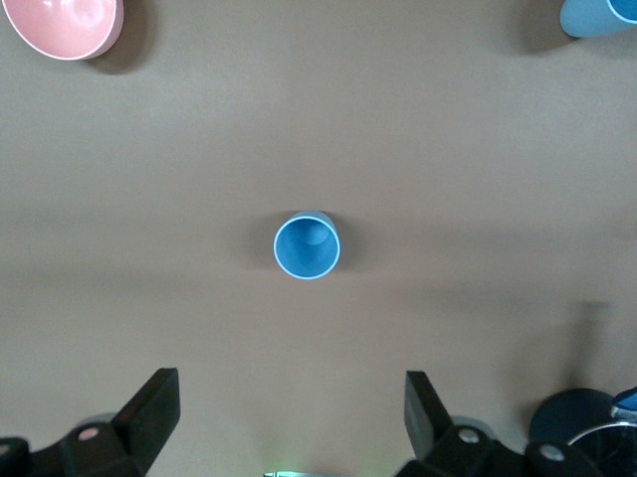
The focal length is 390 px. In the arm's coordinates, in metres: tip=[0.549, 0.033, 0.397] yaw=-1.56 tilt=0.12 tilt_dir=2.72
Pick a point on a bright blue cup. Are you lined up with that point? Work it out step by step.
Bright blue cup: at (306, 240)
Going straight down, the gripper lands at: (325, 218)
Error right in the picture: about -0.027 m
Error up in the picture: about -0.033 m
Picture right, in the arm's axes = (cos(yaw), sin(yaw)) = (cos(-1.56), sin(-1.56)) = (0.011, -1.000)
Picture up, in the arm's axes = (-sin(yaw), cos(yaw)) = (1.000, 0.011)
Move = error right * picture right + error up * picture up = -0.027 * (0.011, -1.000) + (-0.033) * (1.000, 0.011) = (-0.033, 0.027) m
Target = tip + move = (0.549, 0.033) + (-0.033, 0.027) = (0.516, 0.060) m
Distance to move = sqrt((-0.033)^2 + 0.027^2) = 0.043 m
Lined up (within 0.02 m)? 0.043 >= 0.02, so no
